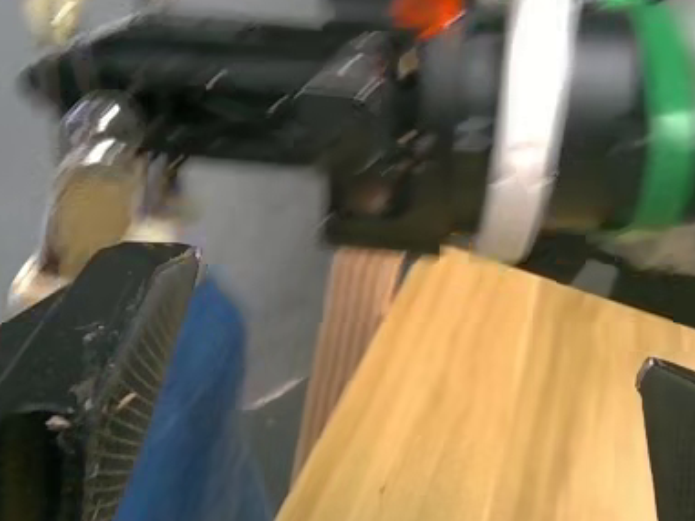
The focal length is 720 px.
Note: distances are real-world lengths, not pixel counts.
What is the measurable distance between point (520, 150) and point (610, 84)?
2.2 centimetres

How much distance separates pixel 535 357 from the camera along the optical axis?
432mm

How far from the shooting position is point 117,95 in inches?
5.47

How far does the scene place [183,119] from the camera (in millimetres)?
143

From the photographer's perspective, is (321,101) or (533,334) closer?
(321,101)

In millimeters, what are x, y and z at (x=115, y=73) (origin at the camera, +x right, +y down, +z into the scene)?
(-44, -36, 140)

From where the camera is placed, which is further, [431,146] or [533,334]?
[533,334]

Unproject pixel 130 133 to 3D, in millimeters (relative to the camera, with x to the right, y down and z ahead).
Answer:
(-40, -23, 136)

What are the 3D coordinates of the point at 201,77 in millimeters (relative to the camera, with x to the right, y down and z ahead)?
(-27, -34, 138)

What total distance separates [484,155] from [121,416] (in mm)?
94

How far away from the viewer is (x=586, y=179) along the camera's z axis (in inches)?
5.68

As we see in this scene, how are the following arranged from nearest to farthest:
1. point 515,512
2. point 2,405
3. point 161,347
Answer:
point 2,405
point 161,347
point 515,512

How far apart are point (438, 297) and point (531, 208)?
0.348 metres

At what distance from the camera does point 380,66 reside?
139mm

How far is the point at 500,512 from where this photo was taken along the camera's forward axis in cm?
33.5

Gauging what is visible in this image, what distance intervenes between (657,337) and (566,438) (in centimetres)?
11.8

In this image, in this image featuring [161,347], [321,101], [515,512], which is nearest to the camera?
[161,347]

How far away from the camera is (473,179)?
0.475 ft

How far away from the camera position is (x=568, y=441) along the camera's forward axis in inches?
14.70

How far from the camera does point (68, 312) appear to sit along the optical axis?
0.073 meters

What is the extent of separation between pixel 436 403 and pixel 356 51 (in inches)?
11.62

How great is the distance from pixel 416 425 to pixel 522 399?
6.4cm
